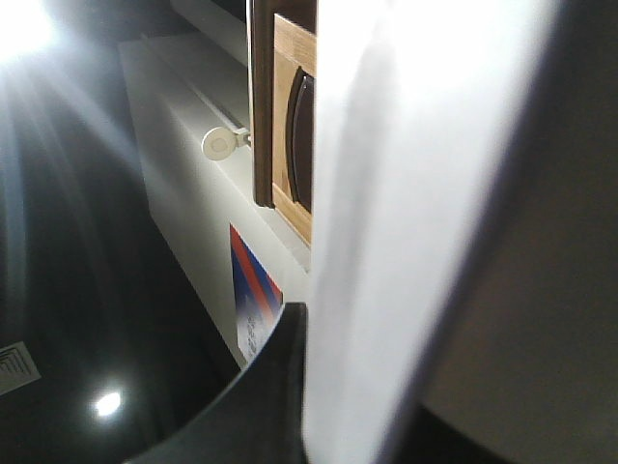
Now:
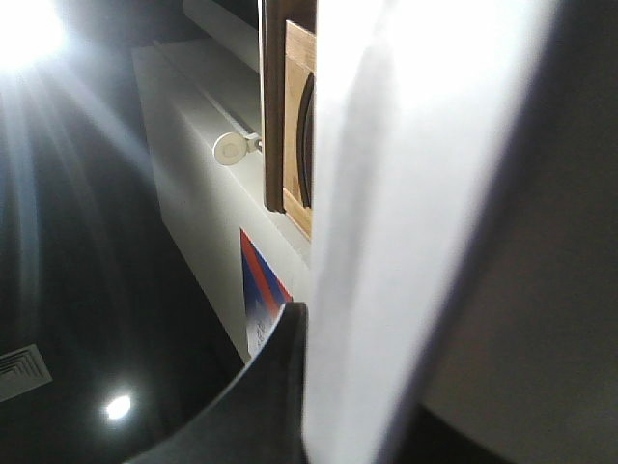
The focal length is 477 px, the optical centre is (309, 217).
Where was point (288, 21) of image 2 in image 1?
[276, 15]
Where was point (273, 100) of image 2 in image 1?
[262, 93]
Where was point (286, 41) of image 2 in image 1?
[274, 34]
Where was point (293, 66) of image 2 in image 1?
[281, 59]
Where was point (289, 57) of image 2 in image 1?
[277, 51]
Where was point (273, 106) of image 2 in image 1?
[262, 100]
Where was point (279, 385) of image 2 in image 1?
on the gripper
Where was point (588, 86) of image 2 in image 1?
on the gripper
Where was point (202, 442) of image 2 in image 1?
on the gripper
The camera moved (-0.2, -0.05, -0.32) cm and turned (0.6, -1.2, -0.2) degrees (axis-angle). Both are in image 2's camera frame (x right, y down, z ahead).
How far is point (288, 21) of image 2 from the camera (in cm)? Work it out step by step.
Match in image 1: (276, 15)
Lens distortion: small
Without the rotation = (276, 15) rotated by (-0.6, 1.2, 0.2) degrees = (287, 21)
Parallax in x = 287 - 288 = -1 px, too small to triangulate
Estimated depth: about 74.4 cm
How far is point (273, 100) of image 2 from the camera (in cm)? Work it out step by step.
Match in image 1: (262, 93)
Lens distortion: small
Without the rotation = (262, 93) rotated by (-0.6, 1.2, 0.2) degrees = (273, 98)
Parallax in y = 98 - 100 = -2 px, too small to triangulate
Estimated depth: about 86.9 cm
